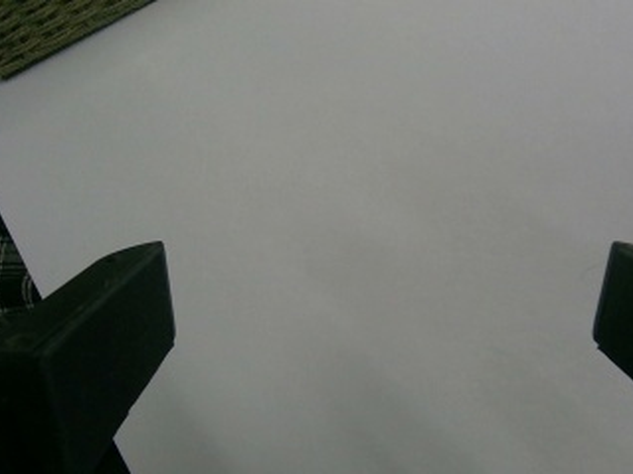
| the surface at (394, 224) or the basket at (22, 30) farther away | the basket at (22, 30) |
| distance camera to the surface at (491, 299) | 20.8 cm |
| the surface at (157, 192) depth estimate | 28.2 cm |
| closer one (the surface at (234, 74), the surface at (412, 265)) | the surface at (412, 265) |
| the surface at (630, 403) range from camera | 17.5 cm |
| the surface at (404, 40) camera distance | 31.1 cm |
